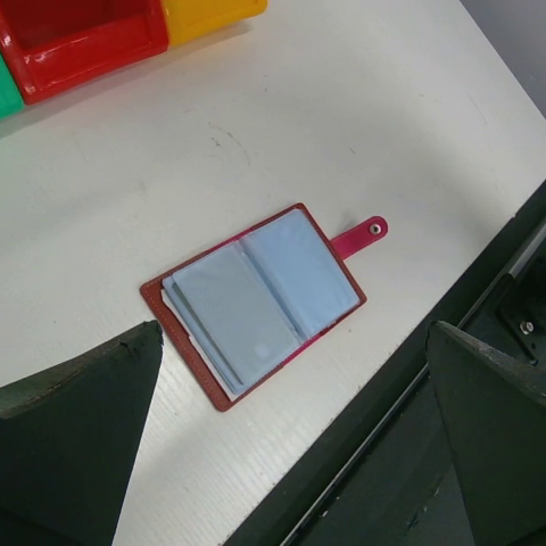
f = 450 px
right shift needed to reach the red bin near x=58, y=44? No
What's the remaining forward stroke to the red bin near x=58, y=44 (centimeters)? 21.2 centimeters
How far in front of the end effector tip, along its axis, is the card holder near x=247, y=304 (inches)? 4.4 inches
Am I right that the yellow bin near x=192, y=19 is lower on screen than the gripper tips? No
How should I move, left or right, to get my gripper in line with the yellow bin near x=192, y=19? Left
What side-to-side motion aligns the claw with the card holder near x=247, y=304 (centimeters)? Left by 3.5 centimeters
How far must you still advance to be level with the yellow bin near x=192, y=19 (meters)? 0.293 meters
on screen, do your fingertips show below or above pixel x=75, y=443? Above
